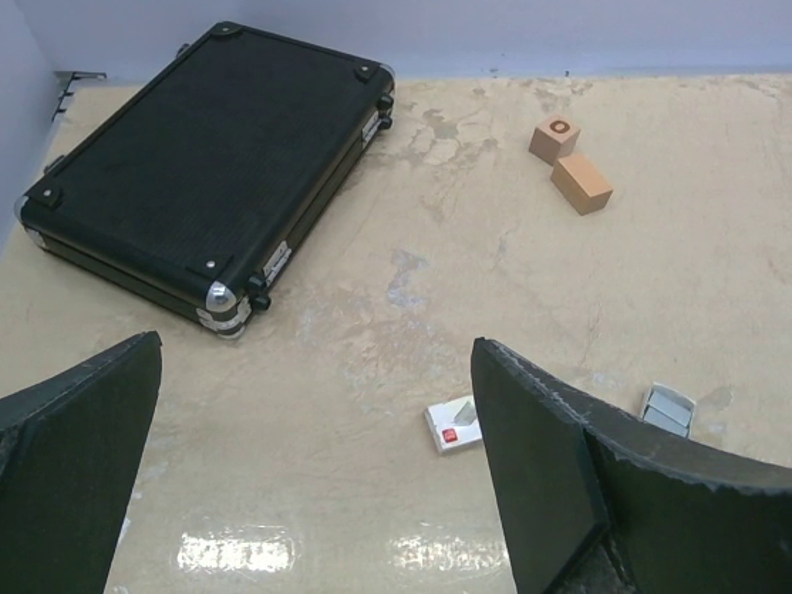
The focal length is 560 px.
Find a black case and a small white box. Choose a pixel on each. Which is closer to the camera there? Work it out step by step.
Black case: pixel (186, 202), depth ≈ 42.5 cm
Small white box: pixel (452, 419), depth ≈ 36.6 cm
Depths: 36.6 < 42.5
Answer: small white box
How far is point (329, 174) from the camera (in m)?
0.457
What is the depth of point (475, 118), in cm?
56.8
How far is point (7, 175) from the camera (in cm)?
54.3
